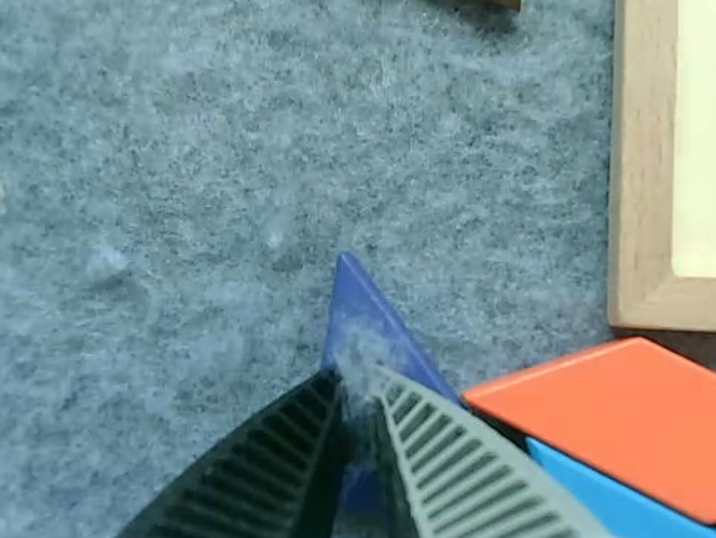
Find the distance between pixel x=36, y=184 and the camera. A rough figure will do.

6 inches

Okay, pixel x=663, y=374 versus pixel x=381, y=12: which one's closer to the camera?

Pixel x=663, y=374

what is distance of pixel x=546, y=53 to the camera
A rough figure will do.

5 inches

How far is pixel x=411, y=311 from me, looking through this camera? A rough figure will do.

5 inches

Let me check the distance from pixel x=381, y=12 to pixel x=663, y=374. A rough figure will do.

3 inches

